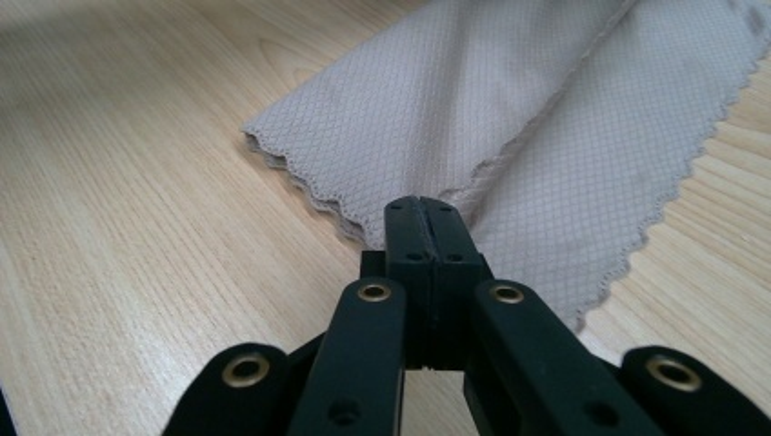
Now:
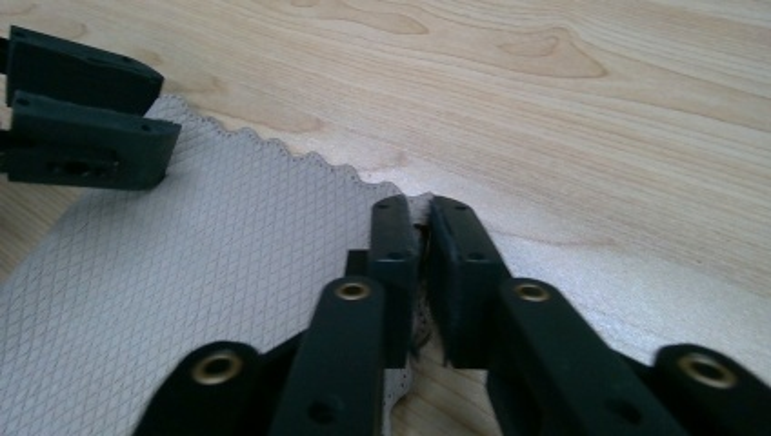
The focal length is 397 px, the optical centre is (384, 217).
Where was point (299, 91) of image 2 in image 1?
out of view
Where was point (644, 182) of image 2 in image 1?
out of view
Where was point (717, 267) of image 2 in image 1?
out of view
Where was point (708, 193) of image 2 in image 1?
out of view
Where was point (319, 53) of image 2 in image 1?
out of view
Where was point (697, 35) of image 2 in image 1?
out of view
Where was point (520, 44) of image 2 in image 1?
out of view
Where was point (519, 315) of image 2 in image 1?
on the gripper
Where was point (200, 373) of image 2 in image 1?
on the gripper
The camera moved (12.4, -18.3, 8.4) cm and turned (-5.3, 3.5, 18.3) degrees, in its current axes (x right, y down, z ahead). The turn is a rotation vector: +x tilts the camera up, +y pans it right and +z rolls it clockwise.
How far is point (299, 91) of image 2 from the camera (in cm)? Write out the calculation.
Same point in image 1: out of view, so can't triangulate
Depth by eye ≈ 14.8 cm
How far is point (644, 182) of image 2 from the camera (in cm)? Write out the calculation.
Same point in image 1: out of view, so can't triangulate
Depth by eye ≈ 11.5 cm
